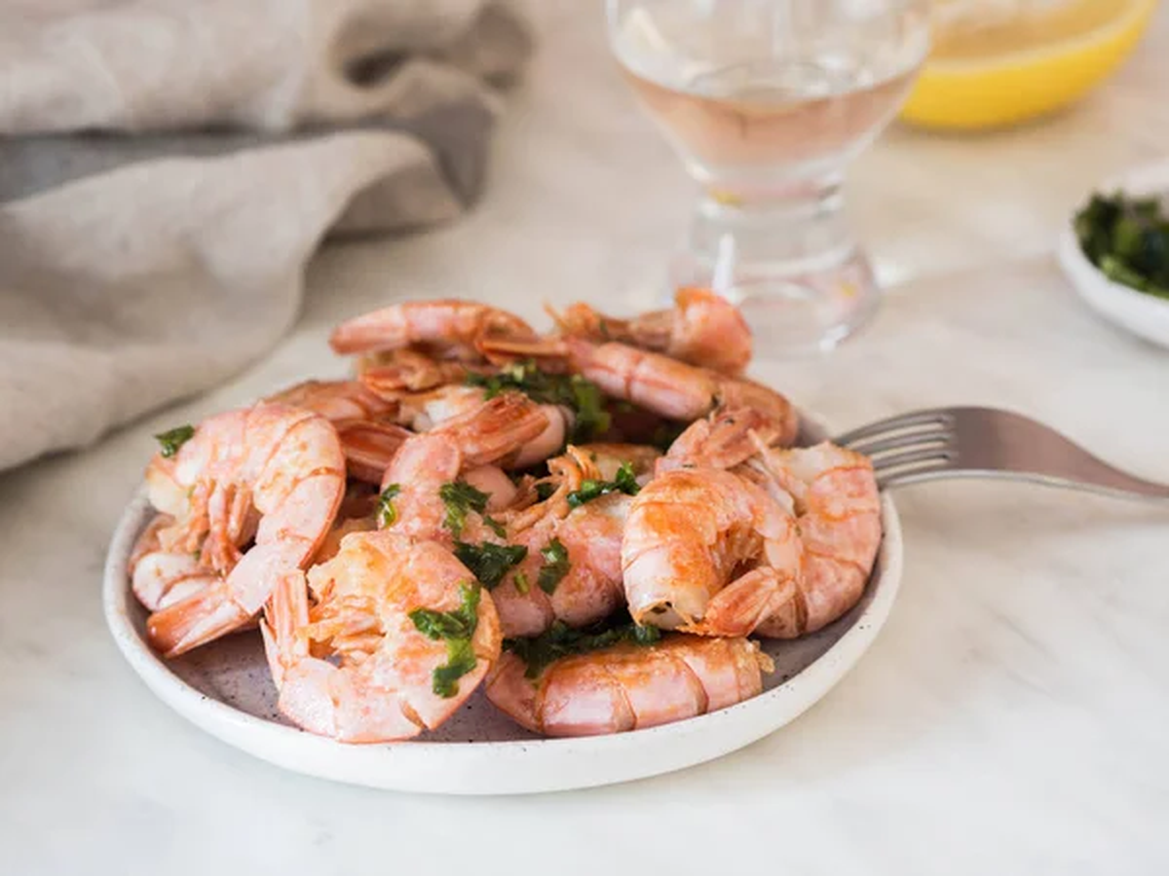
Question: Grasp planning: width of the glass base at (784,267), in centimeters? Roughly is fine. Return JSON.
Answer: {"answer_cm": 5}

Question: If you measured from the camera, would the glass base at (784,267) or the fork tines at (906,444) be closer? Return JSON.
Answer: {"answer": "fork tines"}

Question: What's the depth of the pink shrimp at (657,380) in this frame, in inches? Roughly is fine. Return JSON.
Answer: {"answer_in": 21}

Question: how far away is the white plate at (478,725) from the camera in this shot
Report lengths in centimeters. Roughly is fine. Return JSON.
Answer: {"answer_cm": 49}

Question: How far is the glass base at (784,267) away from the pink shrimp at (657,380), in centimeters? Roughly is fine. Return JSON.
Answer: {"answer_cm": 12}

